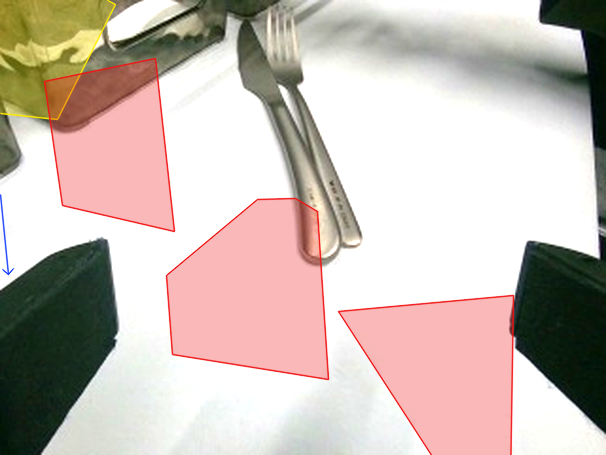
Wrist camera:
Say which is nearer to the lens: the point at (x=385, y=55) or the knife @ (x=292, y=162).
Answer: The knife @ (x=292, y=162), by the look of it.
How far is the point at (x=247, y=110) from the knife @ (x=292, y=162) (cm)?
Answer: About 5.5 cm.
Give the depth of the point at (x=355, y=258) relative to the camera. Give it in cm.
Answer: The camera is 18.7 cm from the point at (x=355, y=258).
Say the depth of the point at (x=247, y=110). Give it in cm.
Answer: Looks like 24.4 cm.
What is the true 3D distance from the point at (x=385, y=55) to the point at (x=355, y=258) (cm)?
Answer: It comes to 20.5 cm.
